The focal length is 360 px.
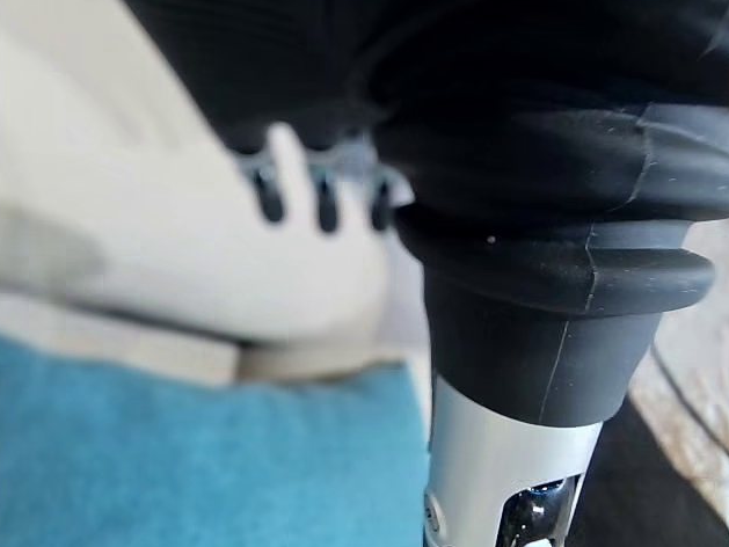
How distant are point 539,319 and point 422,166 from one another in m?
0.04

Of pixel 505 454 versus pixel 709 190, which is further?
pixel 505 454

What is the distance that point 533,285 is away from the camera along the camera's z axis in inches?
2.46

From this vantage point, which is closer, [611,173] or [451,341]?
[611,173]

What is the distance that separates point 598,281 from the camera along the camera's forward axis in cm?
6.0

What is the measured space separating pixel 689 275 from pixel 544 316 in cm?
2.5

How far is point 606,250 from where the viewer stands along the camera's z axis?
0.209 ft

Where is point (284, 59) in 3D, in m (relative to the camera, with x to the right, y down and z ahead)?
(-0.014, -0.038, 0.068)

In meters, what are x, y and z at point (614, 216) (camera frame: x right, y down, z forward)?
(0.042, -0.010, 0.061)

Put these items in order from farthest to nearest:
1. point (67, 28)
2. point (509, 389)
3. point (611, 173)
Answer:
point (67, 28)
point (509, 389)
point (611, 173)

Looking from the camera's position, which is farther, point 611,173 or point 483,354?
point 483,354

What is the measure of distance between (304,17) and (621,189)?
0.06 metres

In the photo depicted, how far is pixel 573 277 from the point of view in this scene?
0.199ft

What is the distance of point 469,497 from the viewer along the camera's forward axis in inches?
3.56

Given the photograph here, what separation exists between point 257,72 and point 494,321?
0.220 feet

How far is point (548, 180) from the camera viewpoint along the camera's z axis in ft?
0.19

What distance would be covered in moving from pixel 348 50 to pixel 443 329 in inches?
2.30

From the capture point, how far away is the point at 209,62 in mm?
70

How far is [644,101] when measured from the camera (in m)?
0.05

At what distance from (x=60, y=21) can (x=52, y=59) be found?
19 mm

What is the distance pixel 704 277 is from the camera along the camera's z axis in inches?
2.57

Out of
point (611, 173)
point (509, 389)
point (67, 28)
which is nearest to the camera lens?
point (611, 173)

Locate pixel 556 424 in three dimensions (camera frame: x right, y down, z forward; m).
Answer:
(0.043, 0.034, 0.078)
